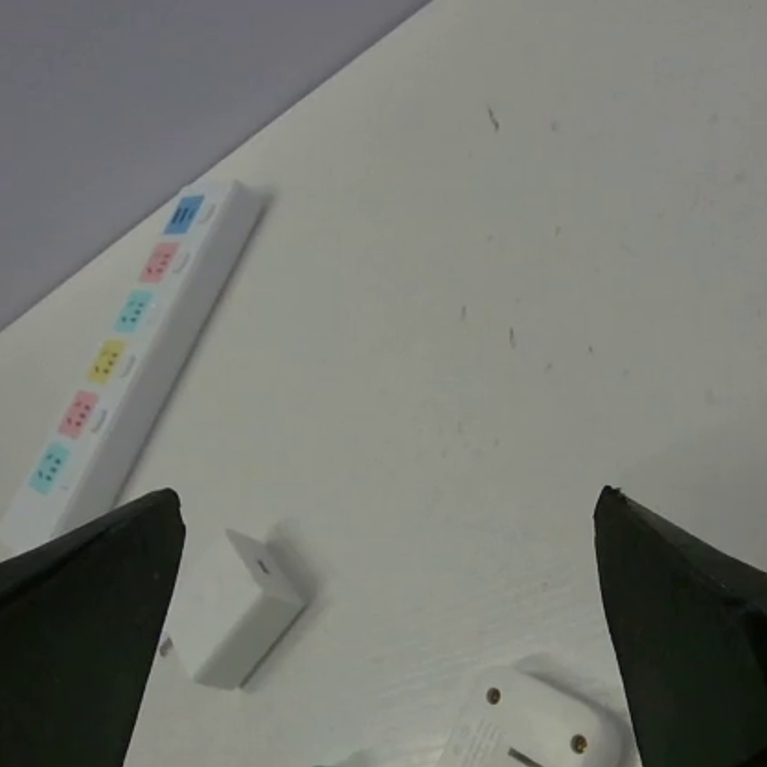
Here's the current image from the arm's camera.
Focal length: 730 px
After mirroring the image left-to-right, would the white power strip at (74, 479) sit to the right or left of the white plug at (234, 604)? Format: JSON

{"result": "right"}

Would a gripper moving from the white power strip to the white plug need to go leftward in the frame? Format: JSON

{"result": "no"}

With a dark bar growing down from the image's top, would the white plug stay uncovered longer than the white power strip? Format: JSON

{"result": "yes"}

